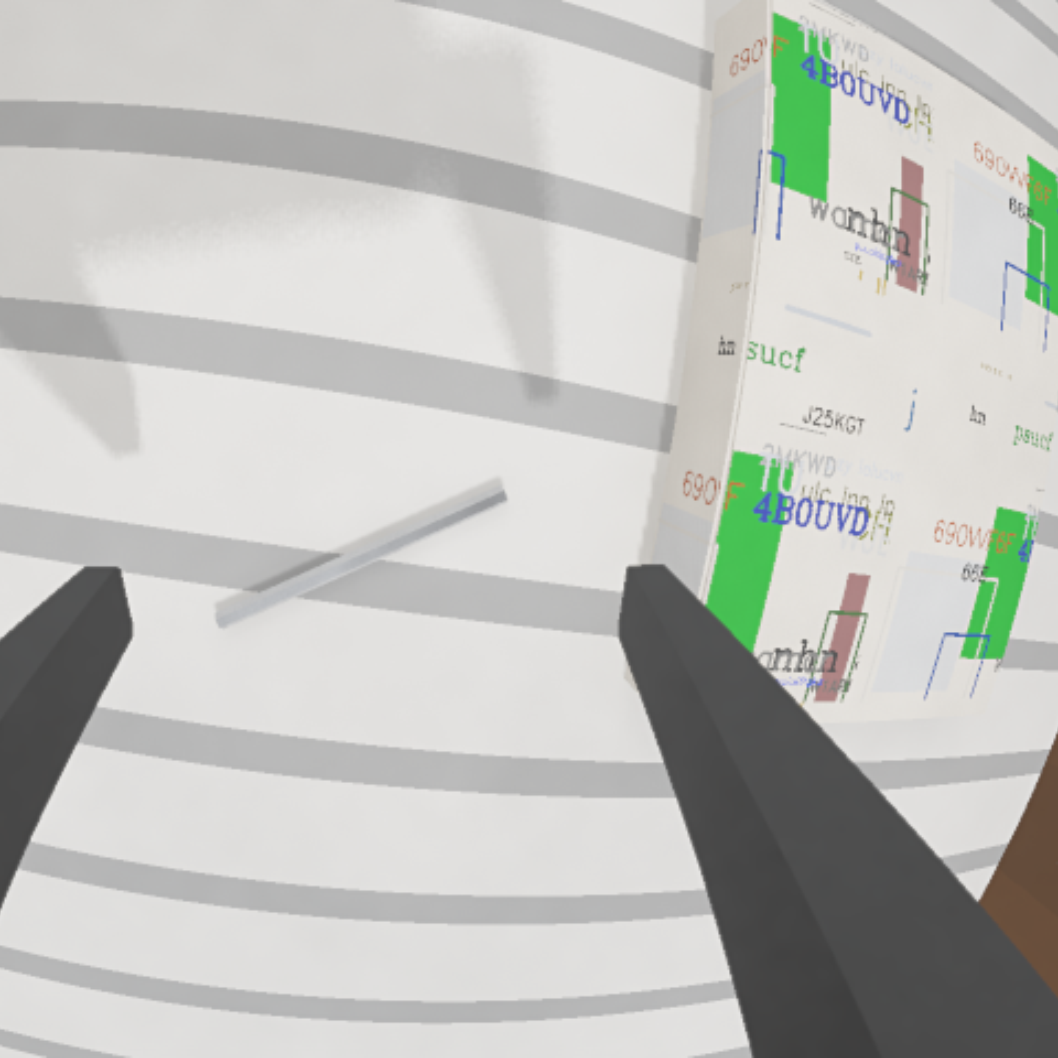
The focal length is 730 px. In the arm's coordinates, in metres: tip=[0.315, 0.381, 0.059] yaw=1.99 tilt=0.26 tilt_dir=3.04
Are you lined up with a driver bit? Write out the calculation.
Driver bit: at (360, 556)
Spot straight below the gripper: (356, 540)
Gap right in the image ≈ 0.001 m
Gap up in the image ≈ -0.003 m
Image right, in the arm's axes = (cos(yaw), sin(yaw)) = (cos(1.99), sin(1.99)) = (-0.407, 0.913)
Image up, in the arm's axes = (-sin(yaw), cos(yaw)) = (-0.913, -0.407)
Move = gap right · image right + gap up · image up = 0.001 · (-0.407, 0.913) + (-0.003) · (-0.913, -0.407) = (0.002, 0.002) m
Goal = tip + move = (0.315, 0.381) + (0.002, 0.002) = (0.317, 0.383) m
Length of the move = √(0.002² + 0.002²) = 0.003 m
Lined up (within 0.02 m)? 0.003 < 0.02, so yes
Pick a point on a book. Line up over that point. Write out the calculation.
Book: at (865, 366)
Spot straight below the gripper: (356, 540)
Gap right in the image ≈ 0.125 m
Gap up in the image ≈ 0.047 m
Image right, in the arm's axes = (cos(yaw), sin(yaw)) = (cos(1.99), sin(1.99)) = (-0.407, 0.913)
Image up, in the arm's axes = (-sin(yaw), cos(yaw)) = (-0.913, -0.407)
Move = gap right · image right + gap up · image up = 0.125 · (-0.407, 0.913) + 0.047 · (-0.913, -0.407) = (-0.094, 0.095) m
Goal = tip + move = (0.315, 0.381) + (-0.094, 0.095) = (0.221, 0.476) m
Length of the move = √((-0.094)² + 0.095²) = 0.134 m
Lined up already (within 0.02 m)? 0.134 ≥ 0.02, so no
